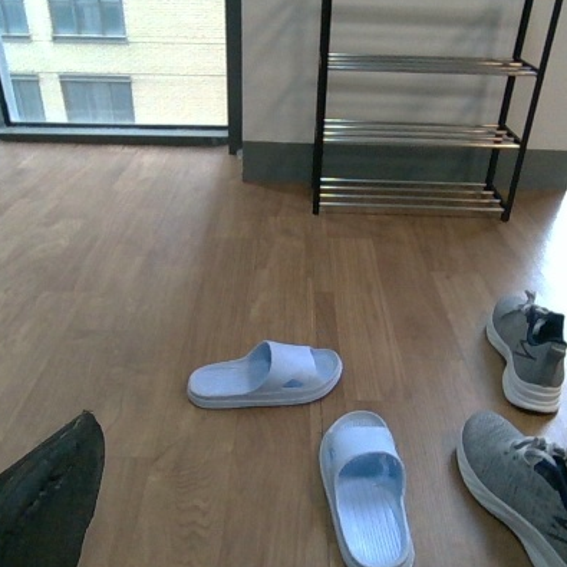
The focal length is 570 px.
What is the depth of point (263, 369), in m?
0.836
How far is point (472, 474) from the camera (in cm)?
69.9
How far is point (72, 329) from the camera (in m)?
0.995
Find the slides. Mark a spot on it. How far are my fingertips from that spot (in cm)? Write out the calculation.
Where the fingertips would meet: pixel (329, 432), depth ≈ 10.2 cm
Slides: pixel (366, 493), depth ≈ 66.9 cm
Forward = object depth - fingertip depth = 66.9 - 10.2 = 56.7 cm
Right of the fingertips ≈ 9.4 cm
Down from the fingertips ≈ 19.1 cm
Total distance = √(forward² + right² + down²) = √(56.7² + 9.4² + 19.1²) = 60.6 cm
